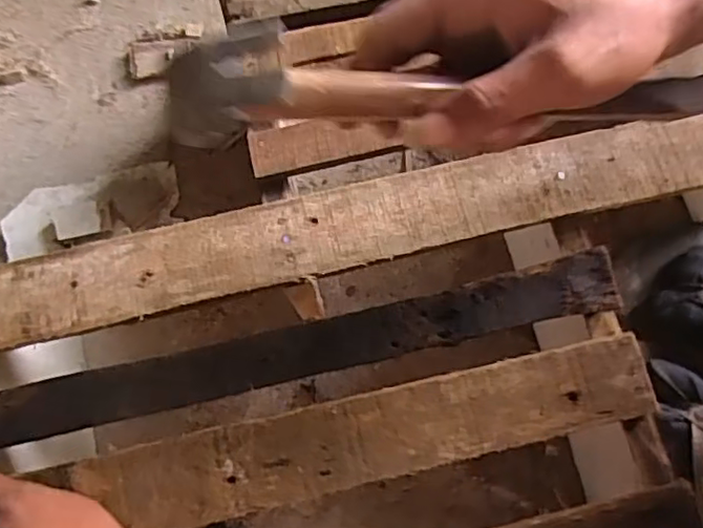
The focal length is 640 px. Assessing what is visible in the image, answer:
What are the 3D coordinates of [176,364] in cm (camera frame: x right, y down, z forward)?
(-9.4, 5.4, 35.3)

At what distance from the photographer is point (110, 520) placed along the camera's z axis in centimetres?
33.5

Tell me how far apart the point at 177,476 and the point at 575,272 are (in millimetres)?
245

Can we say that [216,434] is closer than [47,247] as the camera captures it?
Yes

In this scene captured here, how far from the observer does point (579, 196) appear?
386 millimetres

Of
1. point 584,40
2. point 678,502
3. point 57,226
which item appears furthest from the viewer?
point 57,226

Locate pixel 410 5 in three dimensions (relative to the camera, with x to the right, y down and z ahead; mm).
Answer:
(24, -104, 249)

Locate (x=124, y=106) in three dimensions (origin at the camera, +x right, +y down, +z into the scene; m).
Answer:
(-0.206, -0.144, 0.582)

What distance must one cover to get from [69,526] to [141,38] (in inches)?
17.42

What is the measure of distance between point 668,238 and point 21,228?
546mm

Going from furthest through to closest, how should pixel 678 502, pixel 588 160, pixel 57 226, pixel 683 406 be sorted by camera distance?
pixel 57 226
pixel 683 406
pixel 588 160
pixel 678 502

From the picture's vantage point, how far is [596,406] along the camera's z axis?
0.354m

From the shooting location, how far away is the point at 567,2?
0.772ft

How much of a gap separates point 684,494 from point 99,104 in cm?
54.3

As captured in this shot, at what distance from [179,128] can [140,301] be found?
25.3 cm

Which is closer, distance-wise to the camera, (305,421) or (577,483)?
(305,421)

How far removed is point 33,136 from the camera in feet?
1.905

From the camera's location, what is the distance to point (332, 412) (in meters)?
0.359

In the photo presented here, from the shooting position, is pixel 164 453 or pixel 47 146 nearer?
pixel 164 453

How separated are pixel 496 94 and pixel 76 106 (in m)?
0.468

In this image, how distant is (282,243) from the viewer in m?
0.385

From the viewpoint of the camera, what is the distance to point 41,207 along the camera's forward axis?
0.558 metres

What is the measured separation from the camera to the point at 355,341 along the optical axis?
1.175 feet
